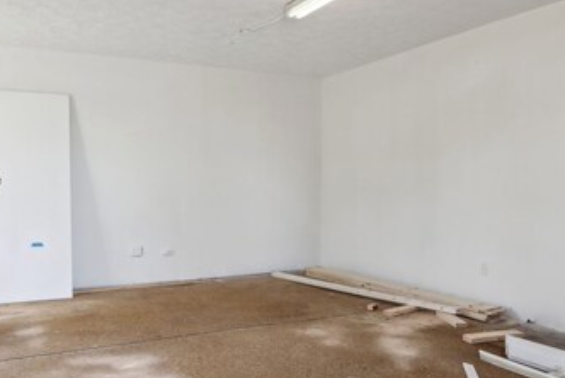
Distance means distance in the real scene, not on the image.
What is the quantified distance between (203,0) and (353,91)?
299 cm

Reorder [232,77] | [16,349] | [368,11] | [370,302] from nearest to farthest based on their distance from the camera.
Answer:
[16,349] → [368,11] → [370,302] → [232,77]

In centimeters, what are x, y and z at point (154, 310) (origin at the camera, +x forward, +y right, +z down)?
(487, -124, 117)

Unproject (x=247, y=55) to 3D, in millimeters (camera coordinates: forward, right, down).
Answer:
(5923, -416, -1543)

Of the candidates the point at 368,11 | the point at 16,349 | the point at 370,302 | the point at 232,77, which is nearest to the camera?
the point at 16,349

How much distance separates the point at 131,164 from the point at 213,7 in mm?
2418

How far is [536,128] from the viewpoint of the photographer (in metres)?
4.54

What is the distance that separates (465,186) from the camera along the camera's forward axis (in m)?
5.17

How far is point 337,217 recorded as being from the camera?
699cm

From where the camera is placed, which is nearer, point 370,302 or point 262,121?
point 370,302

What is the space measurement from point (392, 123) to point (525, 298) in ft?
7.89

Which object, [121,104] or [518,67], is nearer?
[518,67]

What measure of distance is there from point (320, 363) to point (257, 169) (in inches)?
145

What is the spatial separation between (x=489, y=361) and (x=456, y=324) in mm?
880

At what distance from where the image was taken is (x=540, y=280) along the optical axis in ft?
14.8

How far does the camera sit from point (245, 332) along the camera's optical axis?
4.21m

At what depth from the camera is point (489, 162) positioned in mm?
4943

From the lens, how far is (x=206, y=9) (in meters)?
4.37

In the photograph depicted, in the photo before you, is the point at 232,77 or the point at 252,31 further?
the point at 232,77

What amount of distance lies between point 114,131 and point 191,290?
6.71 ft

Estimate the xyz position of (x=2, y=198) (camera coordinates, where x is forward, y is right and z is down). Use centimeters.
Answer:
(513, -288, 9)

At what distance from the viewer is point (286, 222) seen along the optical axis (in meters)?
7.09

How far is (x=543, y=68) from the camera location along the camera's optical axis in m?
4.49
